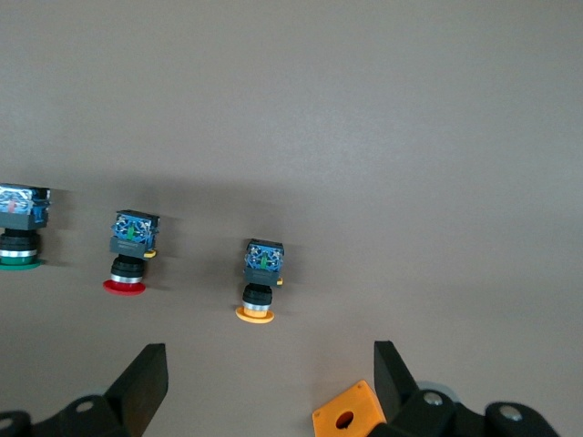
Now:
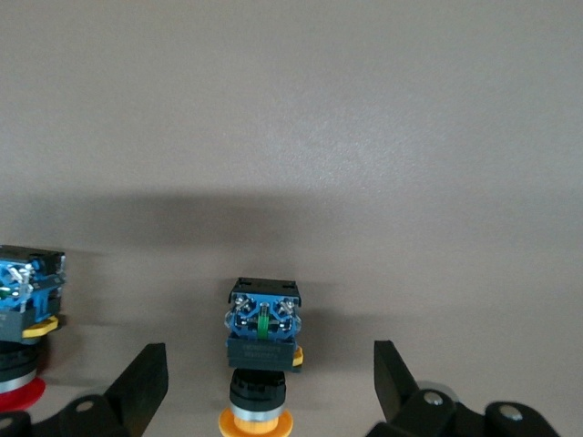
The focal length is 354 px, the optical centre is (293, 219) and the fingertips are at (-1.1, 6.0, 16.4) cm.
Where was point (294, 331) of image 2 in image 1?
[279, 267]
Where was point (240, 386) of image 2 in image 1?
[249, 292]
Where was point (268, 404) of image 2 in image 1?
[262, 302]
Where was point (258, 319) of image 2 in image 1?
[261, 259]
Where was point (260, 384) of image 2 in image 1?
[259, 291]
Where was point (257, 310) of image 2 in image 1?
[261, 254]
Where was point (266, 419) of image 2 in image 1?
[260, 310]
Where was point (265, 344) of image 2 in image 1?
[264, 272]
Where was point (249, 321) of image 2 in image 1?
[256, 259]
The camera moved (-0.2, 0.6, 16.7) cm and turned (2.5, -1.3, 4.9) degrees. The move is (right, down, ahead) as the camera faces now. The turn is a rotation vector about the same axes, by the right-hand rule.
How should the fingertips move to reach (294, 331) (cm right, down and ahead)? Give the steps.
Same point in image 1: (279, 267)
Lens distortion: small
With the camera's turn undone = (279, 267) rotated by (-2.5, 1.3, -4.9) degrees = (292, 283)
Shift in y = 283 - 331 = -48 px
Pixels from centre = 283 - 219 = 64 px
Depth = (focal length × move down - pixels from centre × move ahead) / shift = (354 × 0.6 - 64 × 16.7) / (-48) = (212.4 - 1068.8) / (-48) = -856.4 / (-48) = 17.8 cm
Right of the camera = (x - centre x) × depth / focal length = (294 - 293) × 17.8 / 354 = 0.1 cm
Down from the camera = (y - centre y) × depth / focal length = (331 - 219) × 17.8 / 354 = 5.6 cm
From the fingertips = (right, down, depth) - fingertips = (0.1, 5.6, 17.8) - (-1.1, 6.0, 16.4) = (1.2, -0.4, 1.4) cm
Between the fingers? no
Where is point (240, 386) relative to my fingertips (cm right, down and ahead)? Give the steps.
Same point in image 1: (249, 292)
Lens distortion: small
With the camera's turn undone = (249, 292) rotated by (-2.5, 1.3, -4.9) degrees = (264, 311)
Shift in y = 311 - 386 = -75 px
Pixels from centre = 311 - 219 = 92 px
Depth = (focal length × move down - pixels from centre × move ahead) / shift = (354 × 0.6 - 92 × 16.7) / (-75) = (212.4 - 1536.4) / (-75) = -1324 / (-75) = 17.7 cm
Right of the camera = (x - centre x) × depth / focal length = (240 - 293) × 17.7 / 354 = -2.6 cm
Down from the camera = (y - centre y) × depth / focal length = (386 - 219) × 17.7 / 354 = 8.3 cm
From the fingertips = (right, down, depth) - fingertips = (-2.6, 8.3, 17.7) - (-1.1, 6.0, 16.4) = (-1.5, 2.3, 1.3) cm
Between the fingers? no
